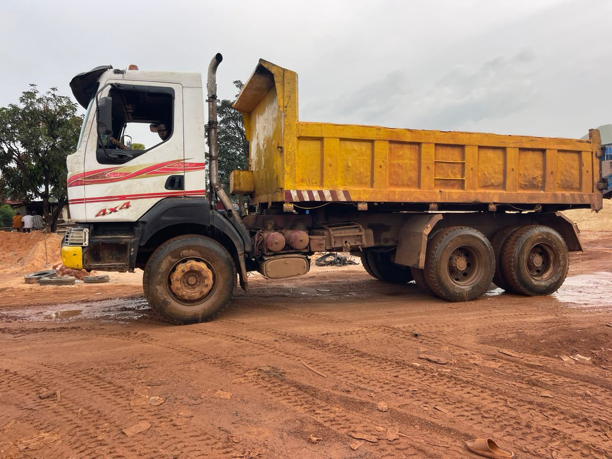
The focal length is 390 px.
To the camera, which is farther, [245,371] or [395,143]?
[395,143]

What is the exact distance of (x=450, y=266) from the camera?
621cm

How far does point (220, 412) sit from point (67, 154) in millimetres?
14854

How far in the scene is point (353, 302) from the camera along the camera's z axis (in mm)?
6324

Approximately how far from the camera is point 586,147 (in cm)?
657

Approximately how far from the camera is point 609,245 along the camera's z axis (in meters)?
15.7

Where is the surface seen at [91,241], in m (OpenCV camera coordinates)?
(-2.65, 0.14, 4.80)

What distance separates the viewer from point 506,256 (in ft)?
21.5

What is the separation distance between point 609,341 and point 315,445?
379cm

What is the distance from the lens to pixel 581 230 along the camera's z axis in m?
25.5

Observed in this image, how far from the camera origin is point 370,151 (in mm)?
5684

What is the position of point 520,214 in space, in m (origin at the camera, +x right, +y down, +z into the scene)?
(3.85, -0.27, 7.00)

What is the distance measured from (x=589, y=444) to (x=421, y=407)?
40.1 inches

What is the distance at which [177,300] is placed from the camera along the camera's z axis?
4.91 m

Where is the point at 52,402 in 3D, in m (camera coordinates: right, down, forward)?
(-1.94, 1.32, 2.98)

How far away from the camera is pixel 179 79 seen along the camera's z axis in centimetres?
500

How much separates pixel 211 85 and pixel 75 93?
172 cm

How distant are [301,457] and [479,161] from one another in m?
5.30

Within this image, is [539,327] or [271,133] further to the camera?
[271,133]

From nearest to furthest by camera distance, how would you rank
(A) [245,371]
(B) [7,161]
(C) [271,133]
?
(A) [245,371] → (C) [271,133] → (B) [7,161]

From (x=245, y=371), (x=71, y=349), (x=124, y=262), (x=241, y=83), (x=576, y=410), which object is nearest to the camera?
(x=576, y=410)

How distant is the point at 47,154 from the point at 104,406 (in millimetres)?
14697

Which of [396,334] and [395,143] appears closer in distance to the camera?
[396,334]
